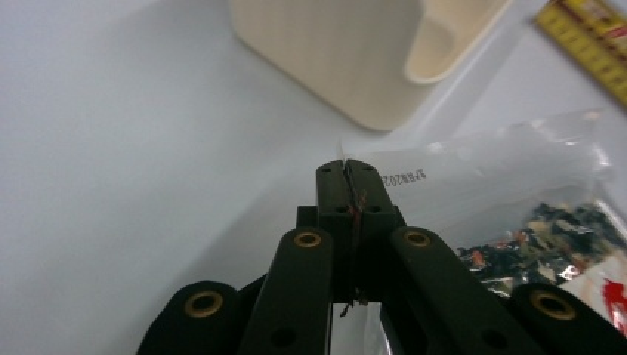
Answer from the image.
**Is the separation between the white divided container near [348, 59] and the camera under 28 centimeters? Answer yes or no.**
Yes.

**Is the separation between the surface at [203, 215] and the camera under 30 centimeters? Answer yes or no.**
Yes.

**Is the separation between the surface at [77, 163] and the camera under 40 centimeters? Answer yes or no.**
Yes.

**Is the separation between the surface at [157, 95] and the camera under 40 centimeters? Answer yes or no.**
Yes.

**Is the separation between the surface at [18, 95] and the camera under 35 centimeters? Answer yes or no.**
Yes.

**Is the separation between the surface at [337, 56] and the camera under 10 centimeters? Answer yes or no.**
No.

